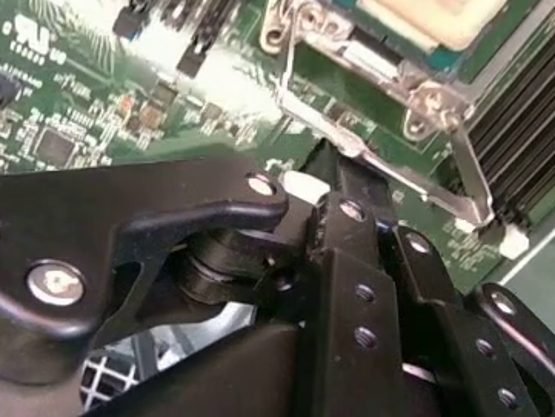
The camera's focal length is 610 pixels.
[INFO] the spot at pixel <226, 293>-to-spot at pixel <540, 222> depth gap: 0.110 metres
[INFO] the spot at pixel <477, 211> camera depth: 0.200 metres
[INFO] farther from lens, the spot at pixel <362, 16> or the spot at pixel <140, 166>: the spot at pixel <362, 16>
